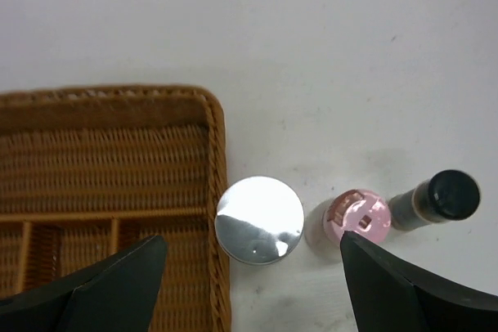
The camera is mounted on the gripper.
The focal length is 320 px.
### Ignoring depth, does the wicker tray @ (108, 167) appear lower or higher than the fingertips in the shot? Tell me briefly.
The wicker tray @ (108, 167) is higher in the shot.

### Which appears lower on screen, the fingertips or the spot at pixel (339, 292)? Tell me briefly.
In the 2D image, the spot at pixel (339, 292) appears lower than the fingertips.

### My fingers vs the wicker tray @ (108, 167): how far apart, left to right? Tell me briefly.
It comes to 16.7 centimetres to the left.

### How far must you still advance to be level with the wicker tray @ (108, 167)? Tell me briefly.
17.8 centimetres ahead.

